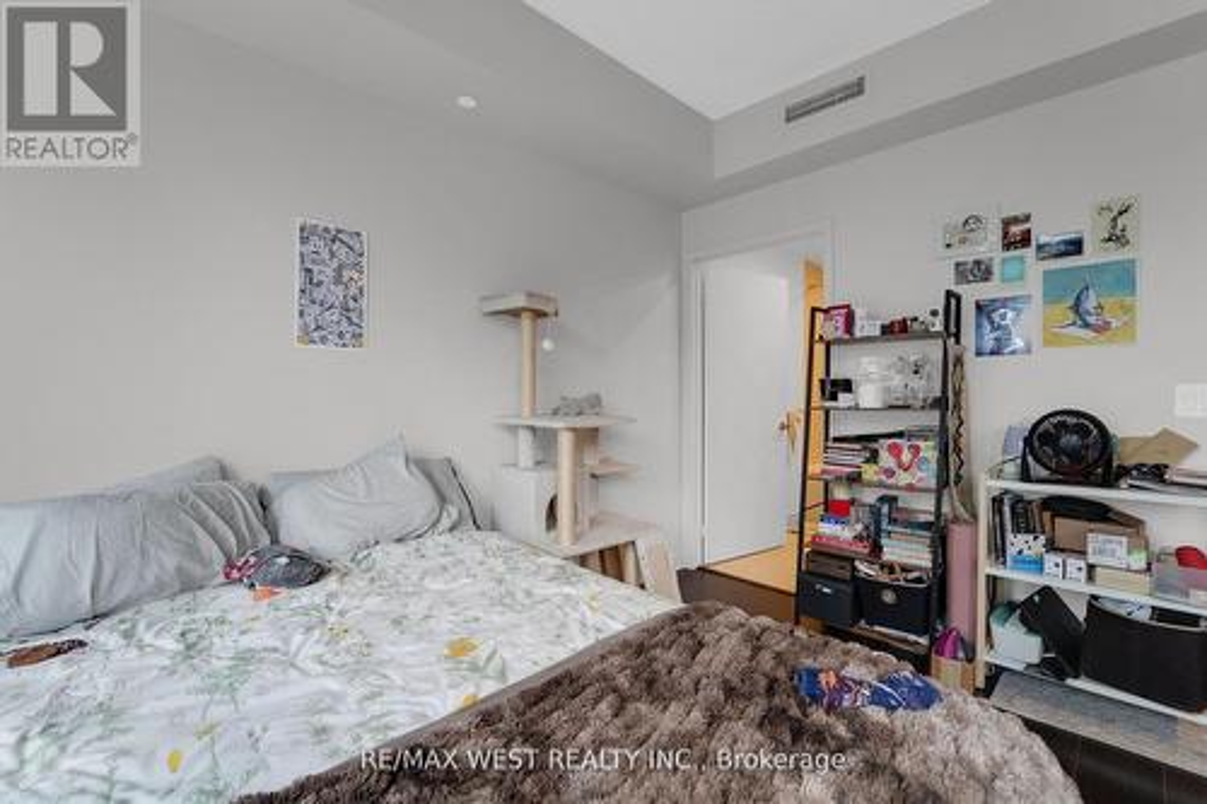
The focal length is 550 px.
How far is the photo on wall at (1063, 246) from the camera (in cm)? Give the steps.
Edge pixels: (1035, 249), (1085, 243)
Real size ≈ 21.2 cm
Apparent size = sqrt((1085 - 1035)^2 + (249 - 243)^2) = 50 px
Depth = focal length * real size / apparent size = 550 * 21.2 / 50 = 233.2 cm
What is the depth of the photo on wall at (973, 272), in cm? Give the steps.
Edge pixels: (952, 272), (994, 269)
Real size ≈ 19.4 cm
Apparent size = sqrt((994 - 952)^2 + (272 - 269)^2) = 42 px
Depth = focal length * real size / apparent size = 550 * 19.4 / 42 = 254.0 cm
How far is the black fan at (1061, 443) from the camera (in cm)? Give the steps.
Edge pixels: (1021, 448), (1115, 448)
Real size ≈ 35.7 cm
Apparent size = 1115 - 1021 = 94 px
Depth = focal length * real size / apparent size = 550 * 35.7 / 94 = 208.9 cm
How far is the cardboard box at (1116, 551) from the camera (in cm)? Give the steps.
Edge pixels: (1086, 547), (1148, 555)
Real size ≈ 22.3 cm
Apparent size = sqrt((1148 - 1086)^2 + (555 - 547)^2) = 63 px
Depth = focal length * real size / apparent size = 550 * 22.3 / 63 = 194.7 cm
